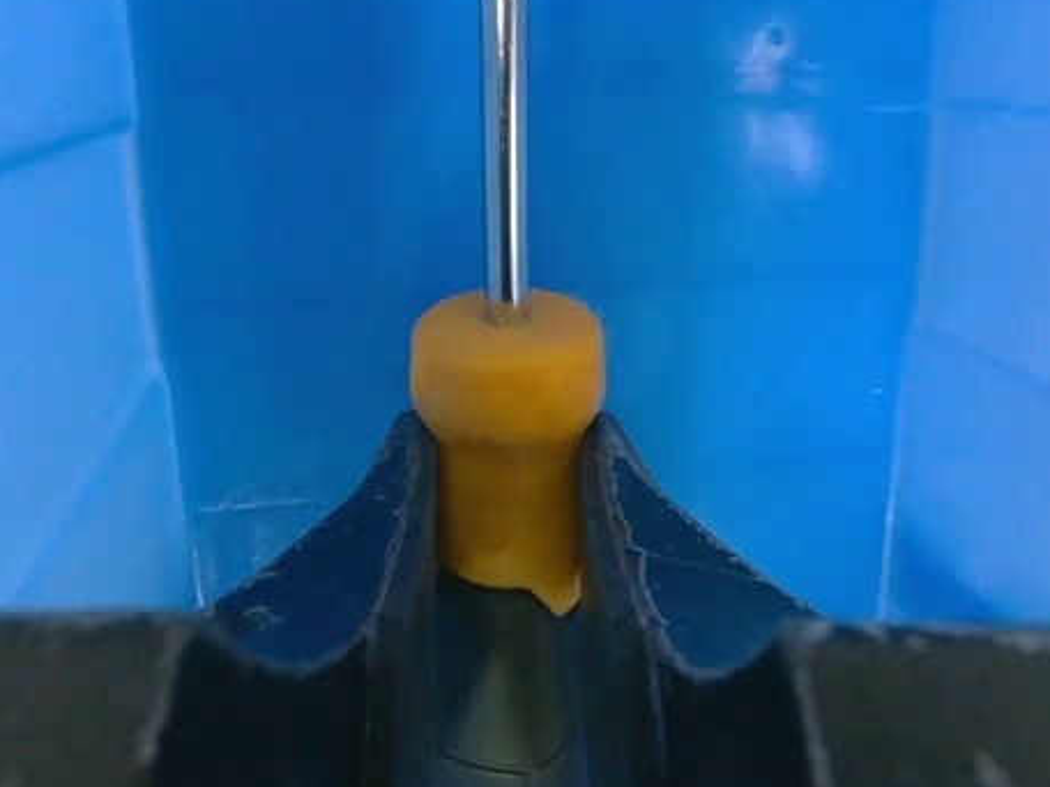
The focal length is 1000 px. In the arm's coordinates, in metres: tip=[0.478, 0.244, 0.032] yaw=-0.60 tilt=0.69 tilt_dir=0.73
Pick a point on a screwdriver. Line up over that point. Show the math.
Screwdriver: pixel (505, 369)
Spot straight below the gripper: (516, 432)
Offset right in the picture ≈ -0.005 m
Offset up in the picture ≈ 0.017 m
Picture right, in the arm's axes = (cos(yaw), sin(yaw)) = (cos(-0.60), sin(-0.60)) = (0.825, -0.565)
Picture up, in the arm's axes = (-sin(yaw), cos(yaw)) = (0.565, 0.825)
Move = offset right × picture right + offset up × picture up = -0.005 × (0.825, -0.565) + 0.017 × (0.565, 0.825) = (0.005, 0.017) m
Goal = tip + move = (0.478, 0.244) + (0.005, 0.017) = (0.483, 0.261) m
Length of the move = √(0.005² + 0.017²) = 0.018 m
Lined up before moving (within 0.02 m)? 0.018 < 0.02, so yes
